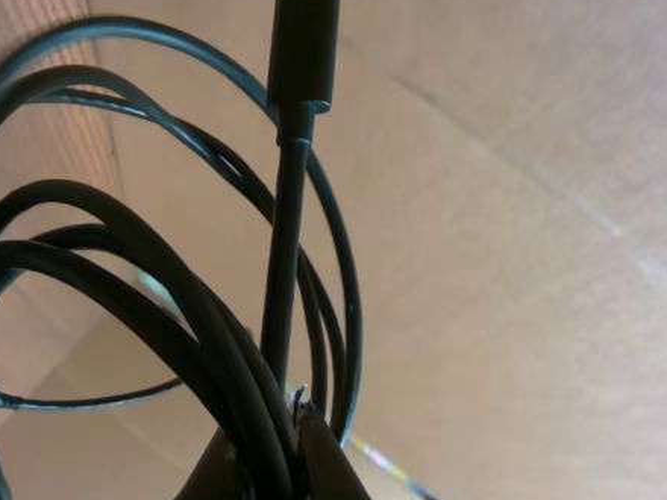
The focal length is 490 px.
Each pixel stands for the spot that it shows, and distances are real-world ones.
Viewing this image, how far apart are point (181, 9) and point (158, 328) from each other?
30.0cm

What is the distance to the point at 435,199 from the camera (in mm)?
333

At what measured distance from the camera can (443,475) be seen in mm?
767

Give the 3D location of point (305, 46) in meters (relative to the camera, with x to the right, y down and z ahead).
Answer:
(-0.006, -0.041, 0.100)

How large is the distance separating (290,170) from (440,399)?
1.703ft

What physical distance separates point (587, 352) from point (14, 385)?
29.61 inches

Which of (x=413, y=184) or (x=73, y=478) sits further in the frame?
(x=73, y=478)

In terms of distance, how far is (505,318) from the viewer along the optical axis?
15.50 inches

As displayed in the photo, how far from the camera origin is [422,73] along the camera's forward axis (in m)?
0.265

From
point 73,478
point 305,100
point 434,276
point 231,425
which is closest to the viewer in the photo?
point 231,425

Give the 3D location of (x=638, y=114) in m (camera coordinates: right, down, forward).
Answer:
(0.132, -0.059, 0.227)

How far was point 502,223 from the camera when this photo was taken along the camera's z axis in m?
0.319

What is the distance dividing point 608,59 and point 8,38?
345 millimetres

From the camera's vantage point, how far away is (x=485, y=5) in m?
0.222

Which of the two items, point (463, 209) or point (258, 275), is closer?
point (463, 209)

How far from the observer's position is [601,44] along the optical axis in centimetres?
21.2

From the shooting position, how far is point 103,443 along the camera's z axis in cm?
79.4

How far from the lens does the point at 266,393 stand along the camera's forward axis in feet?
0.263

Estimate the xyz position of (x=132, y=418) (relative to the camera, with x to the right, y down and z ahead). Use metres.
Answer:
(-0.349, 0.294, 0.822)

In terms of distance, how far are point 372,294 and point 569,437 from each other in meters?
0.223

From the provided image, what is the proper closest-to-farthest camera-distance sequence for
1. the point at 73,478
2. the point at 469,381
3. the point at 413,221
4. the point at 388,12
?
1. the point at 388,12
2. the point at 413,221
3. the point at 469,381
4. the point at 73,478

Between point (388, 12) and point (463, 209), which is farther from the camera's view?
point (463, 209)

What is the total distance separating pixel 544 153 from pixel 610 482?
1.273 feet
